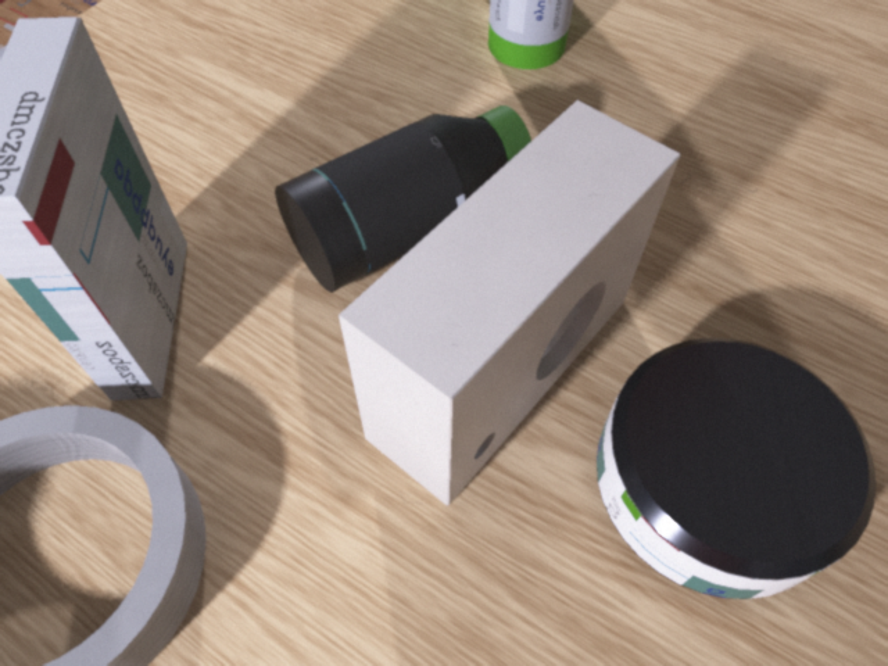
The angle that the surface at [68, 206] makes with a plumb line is 0°.
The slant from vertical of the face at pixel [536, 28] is 0°.
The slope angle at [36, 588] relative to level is 0°.
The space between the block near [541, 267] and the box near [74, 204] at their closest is 82 mm.
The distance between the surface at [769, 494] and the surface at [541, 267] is 102 mm.
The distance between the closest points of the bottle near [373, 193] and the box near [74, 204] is 44 mm.
